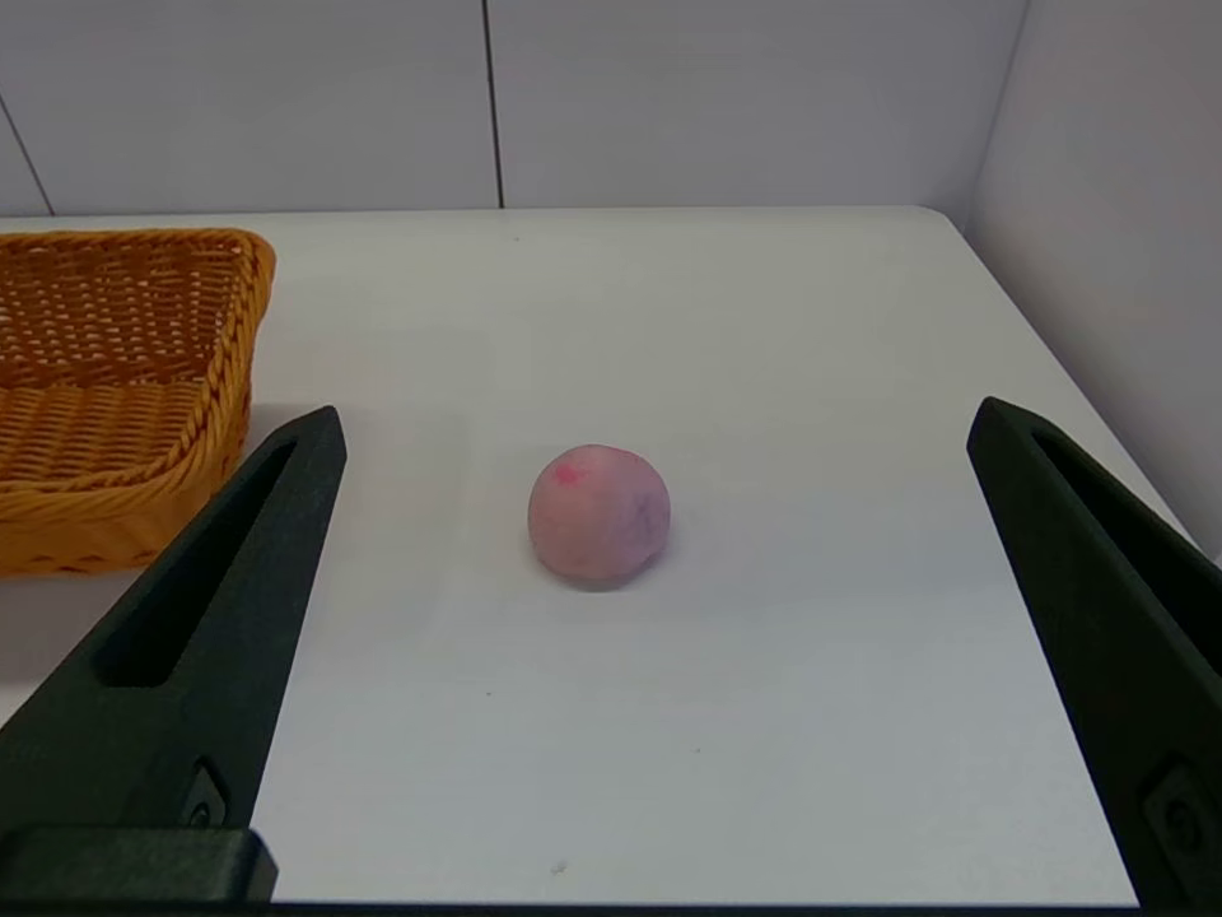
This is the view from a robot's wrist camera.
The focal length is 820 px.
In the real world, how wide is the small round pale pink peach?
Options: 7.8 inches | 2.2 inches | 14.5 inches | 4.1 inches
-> 2.2 inches
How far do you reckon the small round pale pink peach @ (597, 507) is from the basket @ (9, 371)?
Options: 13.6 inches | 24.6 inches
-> 13.6 inches
